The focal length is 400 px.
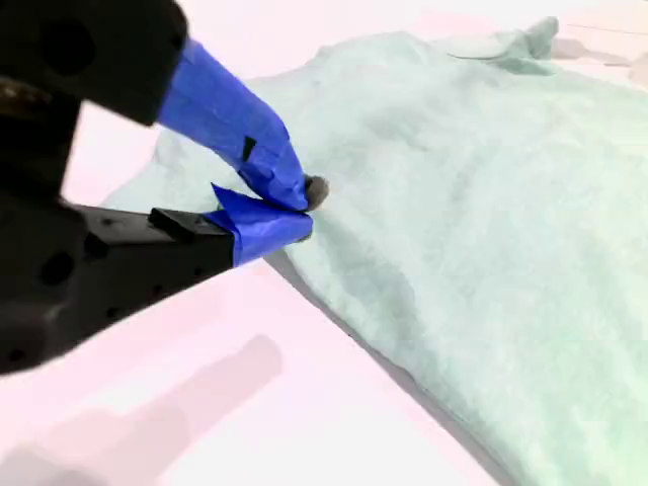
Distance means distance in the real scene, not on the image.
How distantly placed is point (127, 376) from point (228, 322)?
3.1 cm

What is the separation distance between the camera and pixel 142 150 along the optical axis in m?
0.186

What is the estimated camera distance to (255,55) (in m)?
0.249

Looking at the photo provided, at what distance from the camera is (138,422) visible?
0.340ft

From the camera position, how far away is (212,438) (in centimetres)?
10.0

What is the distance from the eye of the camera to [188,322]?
123 mm

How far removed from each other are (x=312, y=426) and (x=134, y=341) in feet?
0.196

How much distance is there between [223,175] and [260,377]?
0.298 ft

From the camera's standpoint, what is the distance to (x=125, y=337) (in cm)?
12.0

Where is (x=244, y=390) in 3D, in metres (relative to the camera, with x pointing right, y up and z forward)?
(-0.022, -0.039, 0.108)

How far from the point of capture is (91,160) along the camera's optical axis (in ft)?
0.603

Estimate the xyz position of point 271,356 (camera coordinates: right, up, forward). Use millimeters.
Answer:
(-16, -31, 114)

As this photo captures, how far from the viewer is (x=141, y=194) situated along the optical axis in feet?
0.538

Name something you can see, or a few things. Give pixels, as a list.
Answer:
- shirt (486, 203)

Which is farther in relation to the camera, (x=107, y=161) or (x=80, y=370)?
(x=107, y=161)

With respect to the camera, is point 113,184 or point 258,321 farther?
point 113,184

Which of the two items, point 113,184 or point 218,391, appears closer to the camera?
point 218,391

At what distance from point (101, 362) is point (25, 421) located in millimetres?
22
